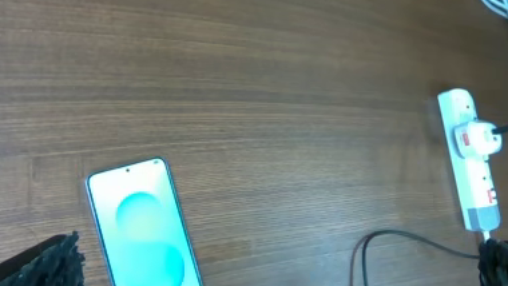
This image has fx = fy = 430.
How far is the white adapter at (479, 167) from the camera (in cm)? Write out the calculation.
Physical size ≈ 20.2 cm
Edges: (462, 90), (493, 228)
Apparent size = √((493 − 462)² + (228 − 90)²) = 141 px
Distance = focal length × physical size / apparent size = 430 × 20.2 / 141 = 61.6 cm
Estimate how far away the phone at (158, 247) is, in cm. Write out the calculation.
Physical size ≈ 6.8 cm
Edges: (108, 261), (189, 239)
Apparent size = √((189 − 108)² + (261 − 239)²) = 84 px
Distance = focal length × physical size / apparent size = 430 × 6.8 / 84 = 34.8 cm
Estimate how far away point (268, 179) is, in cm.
45.9
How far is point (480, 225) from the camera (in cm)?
59.6
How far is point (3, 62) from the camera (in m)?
0.357
